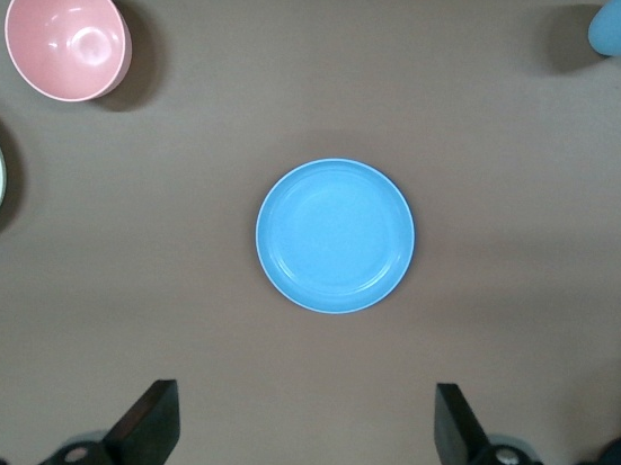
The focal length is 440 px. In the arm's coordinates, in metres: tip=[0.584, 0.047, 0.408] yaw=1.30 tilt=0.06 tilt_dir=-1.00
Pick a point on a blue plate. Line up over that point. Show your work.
Blue plate: at (335, 227)
Spot straight below the gripper: (341, 230)
Error right in the picture ~ -0.008 m
Error up in the picture ~ 0.004 m
Picture right, in the arm's axes = (cos(yaw), sin(yaw)) = (cos(1.30), sin(1.30)) = (0.267, 0.964)
Picture up, in the arm's axes = (-sin(yaw), cos(yaw)) = (-0.964, 0.267)
Move = error right * picture right + error up * picture up = -0.008 * (0.267, 0.964) + 0.004 * (-0.964, 0.267) = (-0.006, -0.007) m
Target = tip + move = (0.584, 0.047) + (-0.006, -0.007) = (0.578, 0.040) m
Distance to move = sqrt((-0.006)**2 + (-0.007)**2) = 0.009 m
Lined up already (within 0.02 m)? 0.009 < 0.02, so yes
